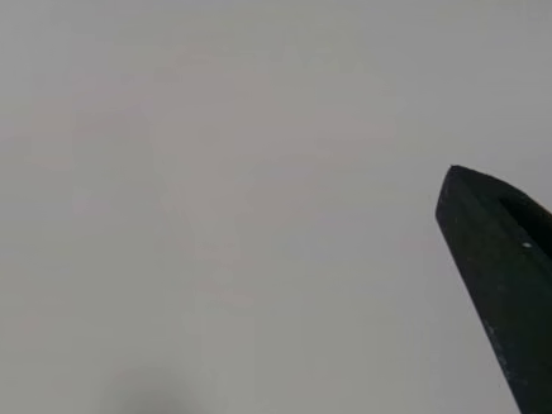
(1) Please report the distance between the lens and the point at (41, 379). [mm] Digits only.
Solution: 197
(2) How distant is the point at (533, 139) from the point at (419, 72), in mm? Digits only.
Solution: 45
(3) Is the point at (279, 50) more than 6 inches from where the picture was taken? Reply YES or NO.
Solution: YES
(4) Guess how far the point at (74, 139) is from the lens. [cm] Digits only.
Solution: 26.3
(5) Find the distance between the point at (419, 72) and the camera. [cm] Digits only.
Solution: 30.4
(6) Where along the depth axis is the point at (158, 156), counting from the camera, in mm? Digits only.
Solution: 261
